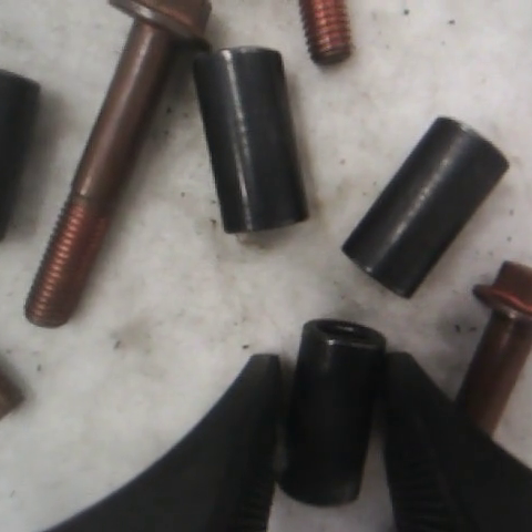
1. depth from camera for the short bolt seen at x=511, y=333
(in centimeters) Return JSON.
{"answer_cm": 11.1}
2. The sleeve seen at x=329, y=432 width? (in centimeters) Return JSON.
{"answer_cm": 1.7}
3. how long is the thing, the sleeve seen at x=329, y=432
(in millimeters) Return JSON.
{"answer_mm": 36}
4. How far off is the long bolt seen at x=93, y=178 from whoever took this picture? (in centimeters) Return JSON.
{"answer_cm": 10.6}
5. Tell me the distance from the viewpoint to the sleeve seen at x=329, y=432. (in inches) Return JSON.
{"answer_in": 4.2}
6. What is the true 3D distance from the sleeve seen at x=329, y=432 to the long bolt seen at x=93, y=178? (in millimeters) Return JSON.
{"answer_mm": 68}
